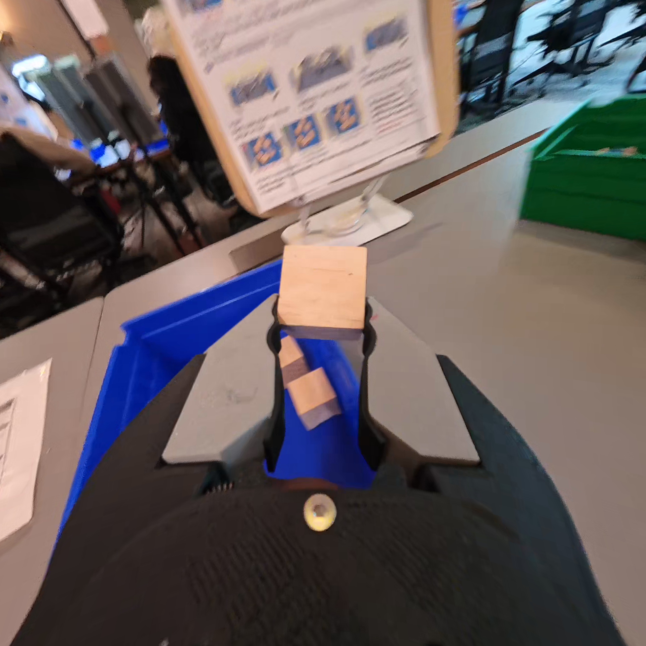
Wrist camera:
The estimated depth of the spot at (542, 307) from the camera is 32.2 cm.
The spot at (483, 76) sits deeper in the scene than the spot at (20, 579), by 213.1 cm.
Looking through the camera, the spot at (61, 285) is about 223.0 cm away.
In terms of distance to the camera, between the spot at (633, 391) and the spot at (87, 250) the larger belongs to the spot at (87, 250).
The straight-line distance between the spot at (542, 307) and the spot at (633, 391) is 11.3 cm.
